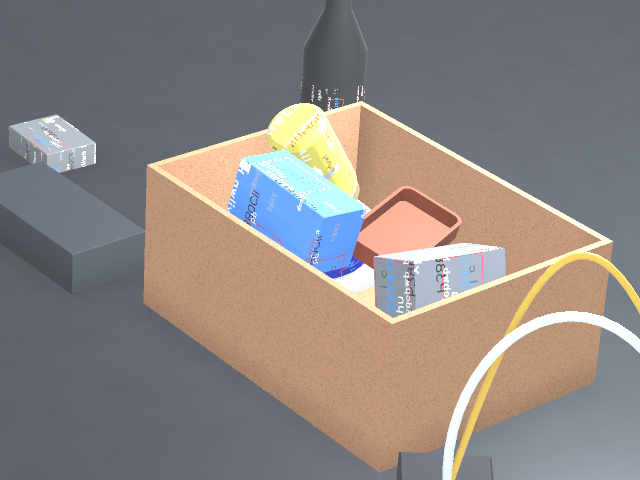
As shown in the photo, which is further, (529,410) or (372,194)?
(372,194)

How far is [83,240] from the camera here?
255.3 cm

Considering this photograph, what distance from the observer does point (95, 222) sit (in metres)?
2.591

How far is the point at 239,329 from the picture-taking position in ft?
7.890

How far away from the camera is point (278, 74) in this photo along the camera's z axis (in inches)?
121.98

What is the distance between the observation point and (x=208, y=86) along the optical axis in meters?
3.052

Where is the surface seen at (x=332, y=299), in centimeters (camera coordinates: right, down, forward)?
(1.2, 5.8, 226.1)

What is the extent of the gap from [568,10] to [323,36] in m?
0.760

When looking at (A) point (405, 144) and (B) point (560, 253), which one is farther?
(A) point (405, 144)

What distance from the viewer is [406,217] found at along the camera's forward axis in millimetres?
2480

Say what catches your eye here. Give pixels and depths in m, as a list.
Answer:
- box (297, 209): 2.356 m

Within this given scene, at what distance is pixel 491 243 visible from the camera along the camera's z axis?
2.509 m

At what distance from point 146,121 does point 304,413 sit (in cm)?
71.0

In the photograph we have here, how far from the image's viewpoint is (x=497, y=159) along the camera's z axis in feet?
9.543

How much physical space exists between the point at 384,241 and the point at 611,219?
0.445 metres

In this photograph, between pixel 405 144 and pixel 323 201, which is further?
pixel 405 144

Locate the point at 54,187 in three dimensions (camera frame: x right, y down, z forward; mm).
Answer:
(-305, -60, 2660)

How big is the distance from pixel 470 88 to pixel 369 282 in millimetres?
582
